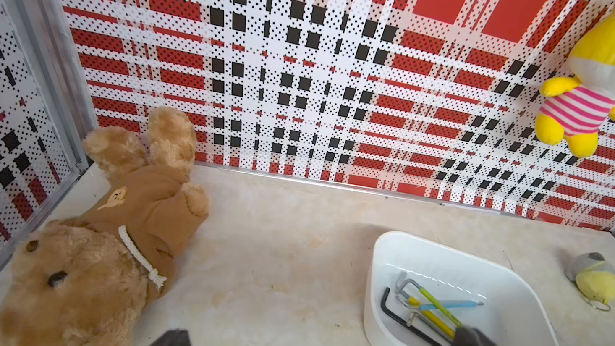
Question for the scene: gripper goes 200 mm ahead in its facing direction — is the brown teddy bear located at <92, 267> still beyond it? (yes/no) No
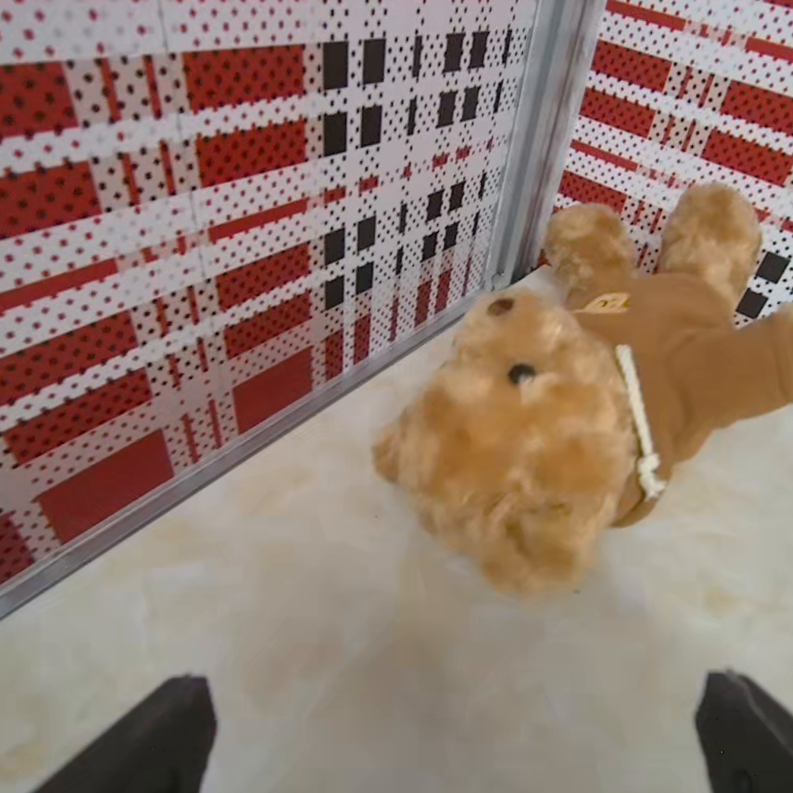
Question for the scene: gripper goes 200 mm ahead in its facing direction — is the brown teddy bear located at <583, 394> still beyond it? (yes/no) No
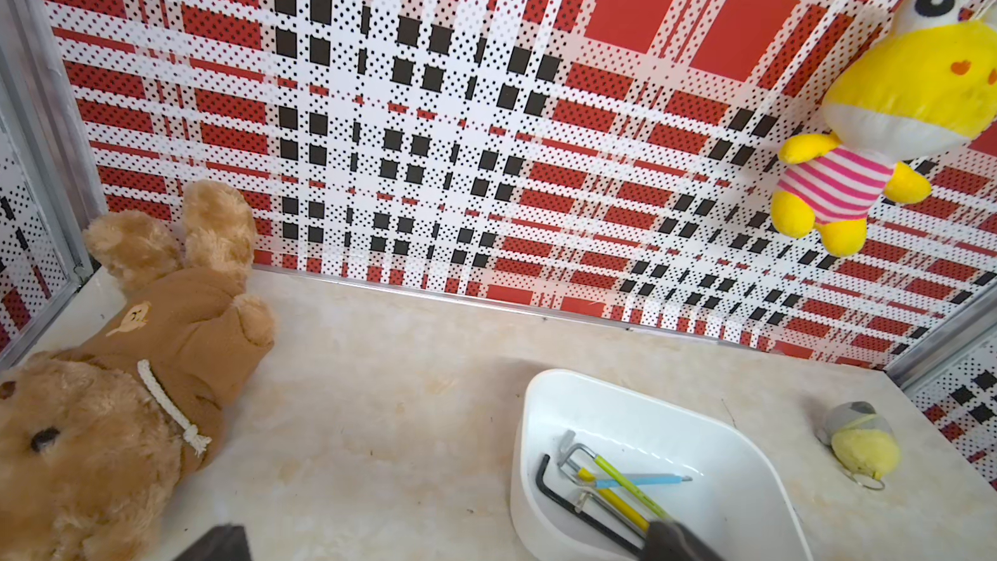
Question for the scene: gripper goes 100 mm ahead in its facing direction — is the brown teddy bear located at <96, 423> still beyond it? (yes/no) Yes
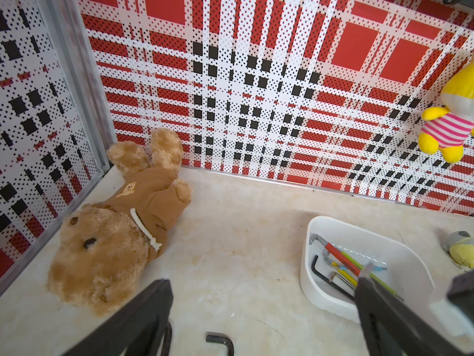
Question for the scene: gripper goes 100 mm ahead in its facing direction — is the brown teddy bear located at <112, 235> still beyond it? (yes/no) Yes
